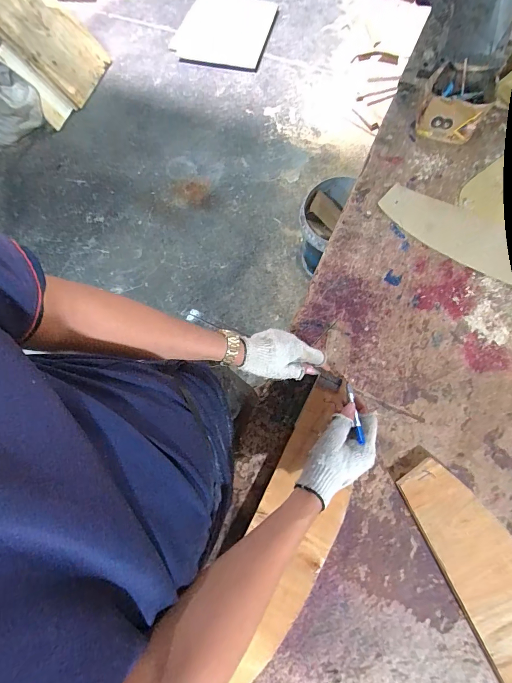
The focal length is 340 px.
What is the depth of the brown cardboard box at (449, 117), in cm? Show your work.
Opposite edges: (416, 133), (491, 105)
Physical size ≈ 15.9 cm
Size in the image = sqrt((491 - 416)^2 + (133 - 105)^2) = 80 px
Depth = focal length * physical size / size in the image = 340 * 15.9 / 80 = 67.6 cm
